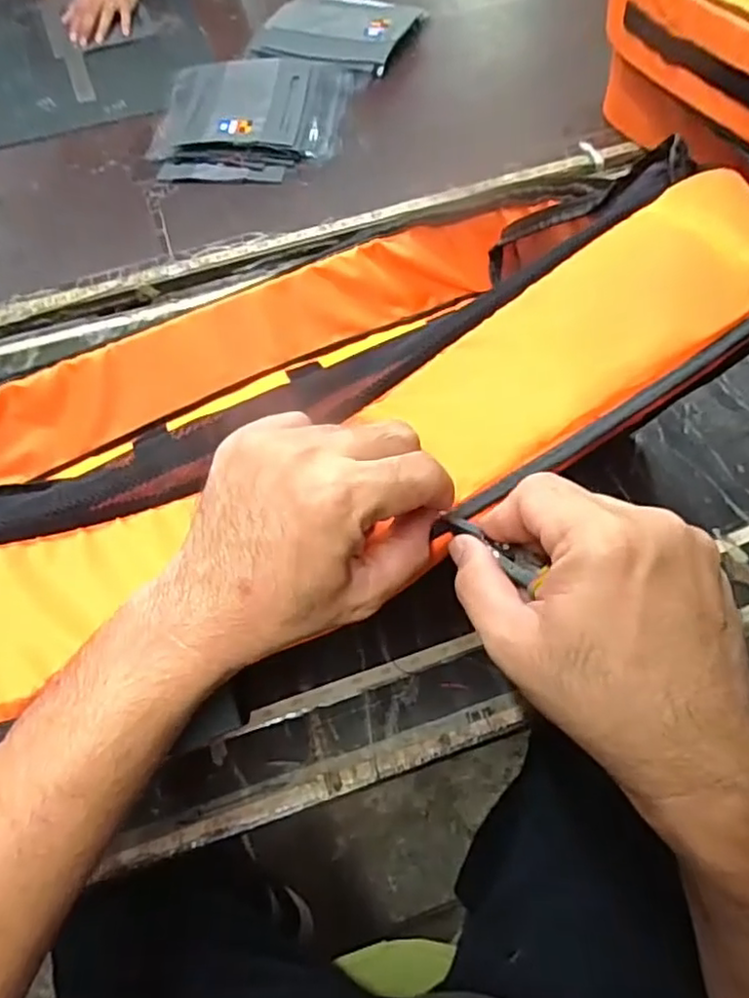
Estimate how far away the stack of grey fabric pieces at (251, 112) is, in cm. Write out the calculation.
Endpoints: (161, 120), (342, 120)
Actual span ~ 26.4 cm
Span in pixels = 342 - 161 = 181 px
Focal length ~ 650 px
Depth = focal length * actual span / span in pixels = 650 * 26.4 / 181 = 94.8 cm
